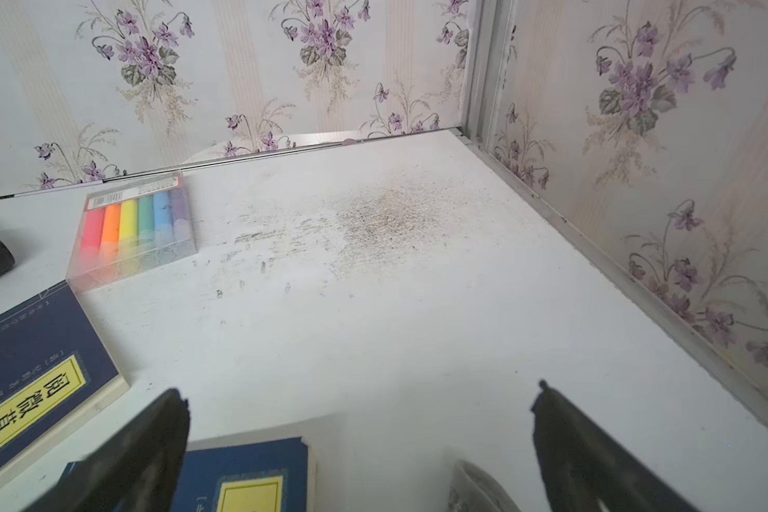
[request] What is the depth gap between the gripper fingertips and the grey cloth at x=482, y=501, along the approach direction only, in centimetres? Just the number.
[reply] 2.4
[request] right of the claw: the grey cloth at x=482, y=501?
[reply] yes
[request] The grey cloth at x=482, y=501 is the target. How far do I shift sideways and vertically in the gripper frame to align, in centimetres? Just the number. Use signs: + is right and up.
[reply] [5.9, -9.3]
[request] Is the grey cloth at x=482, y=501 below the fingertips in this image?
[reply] yes
